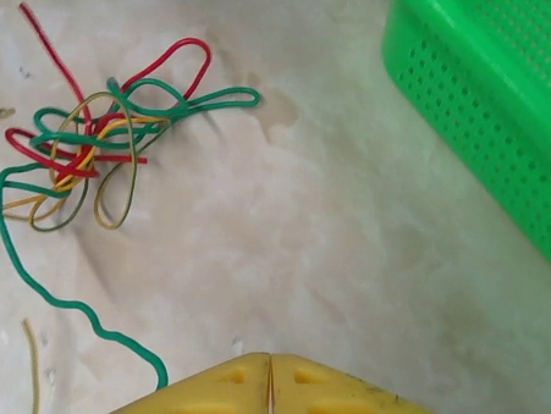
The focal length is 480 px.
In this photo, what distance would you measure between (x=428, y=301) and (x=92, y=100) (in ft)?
0.657

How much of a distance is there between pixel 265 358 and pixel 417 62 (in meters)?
0.192

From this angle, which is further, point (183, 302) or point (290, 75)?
point (290, 75)

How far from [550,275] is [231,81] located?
0.200m

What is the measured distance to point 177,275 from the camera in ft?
0.741

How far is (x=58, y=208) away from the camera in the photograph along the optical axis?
22.8 cm

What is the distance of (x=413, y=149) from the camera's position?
0.878 ft

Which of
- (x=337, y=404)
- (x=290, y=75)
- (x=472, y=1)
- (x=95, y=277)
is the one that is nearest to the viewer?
(x=337, y=404)

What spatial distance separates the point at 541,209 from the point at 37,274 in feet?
0.766

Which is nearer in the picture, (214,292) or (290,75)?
(214,292)

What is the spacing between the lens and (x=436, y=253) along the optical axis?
249 millimetres

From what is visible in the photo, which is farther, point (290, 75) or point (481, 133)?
point (290, 75)

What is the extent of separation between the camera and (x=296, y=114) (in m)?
0.264

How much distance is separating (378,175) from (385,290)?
0.202ft

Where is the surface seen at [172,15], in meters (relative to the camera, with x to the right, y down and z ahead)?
(-0.060, -0.111, 0.275)

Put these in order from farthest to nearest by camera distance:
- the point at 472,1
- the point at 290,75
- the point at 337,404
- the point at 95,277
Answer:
the point at 472,1 → the point at 290,75 → the point at 95,277 → the point at 337,404

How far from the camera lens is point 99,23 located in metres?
0.266

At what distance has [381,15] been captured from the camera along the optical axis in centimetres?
29.7

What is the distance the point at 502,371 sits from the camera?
233 millimetres

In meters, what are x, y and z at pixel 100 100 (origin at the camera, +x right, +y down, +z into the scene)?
(-0.092, -0.056, 0.250)

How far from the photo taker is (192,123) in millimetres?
253

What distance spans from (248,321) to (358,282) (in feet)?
0.188

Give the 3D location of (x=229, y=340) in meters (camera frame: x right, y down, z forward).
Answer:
(-0.021, 0.060, 0.220)
